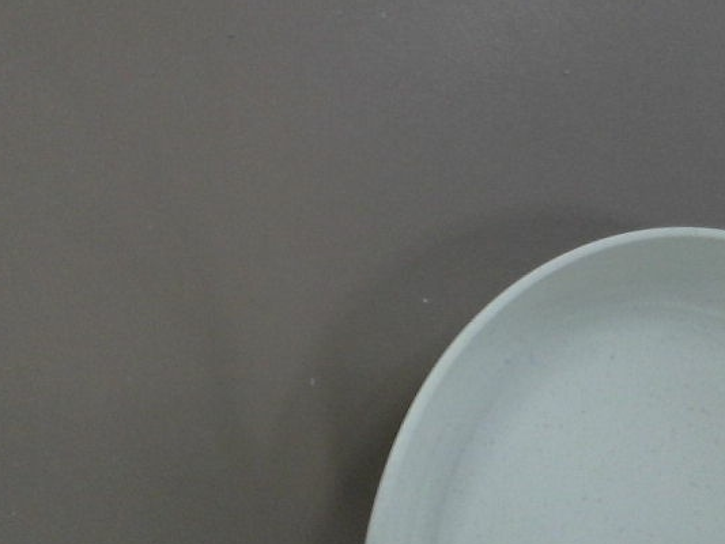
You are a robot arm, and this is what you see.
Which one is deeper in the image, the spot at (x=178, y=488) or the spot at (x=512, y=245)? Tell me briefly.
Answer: It's the spot at (x=512, y=245).
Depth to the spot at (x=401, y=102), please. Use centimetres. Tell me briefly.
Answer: About 20.2 centimetres.
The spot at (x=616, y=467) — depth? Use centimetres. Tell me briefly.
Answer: Looks like 18.5 centimetres.
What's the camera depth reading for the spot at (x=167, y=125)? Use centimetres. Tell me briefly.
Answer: The depth is 18.5 centimetres.
